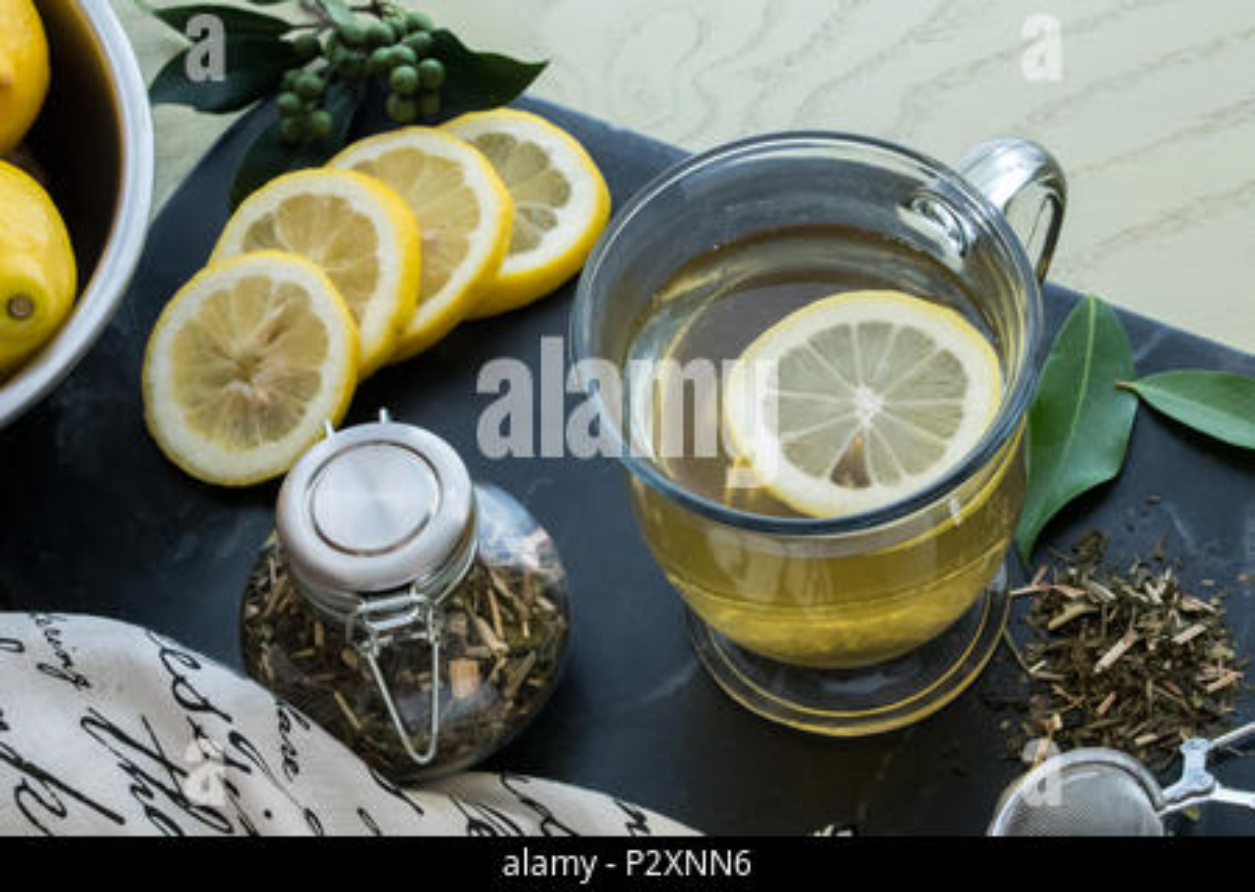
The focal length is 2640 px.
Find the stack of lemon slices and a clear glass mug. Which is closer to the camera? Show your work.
Stack of lemon slices: pixel (361, 282), depth ≈ 67.0 cm
Clear glass mug: pixel (891, 561), depth ≈ 55.9 cm
Compare the depths: 55.9 < 67.0
Closer: clear glass mug
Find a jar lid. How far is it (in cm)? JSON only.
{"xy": [375, 514], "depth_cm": 58.3}
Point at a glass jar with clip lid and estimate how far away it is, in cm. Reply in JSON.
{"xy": [405, 603], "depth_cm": 58.1}
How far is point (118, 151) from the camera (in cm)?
66.4
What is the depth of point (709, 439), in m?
0.599
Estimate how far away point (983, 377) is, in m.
0.587
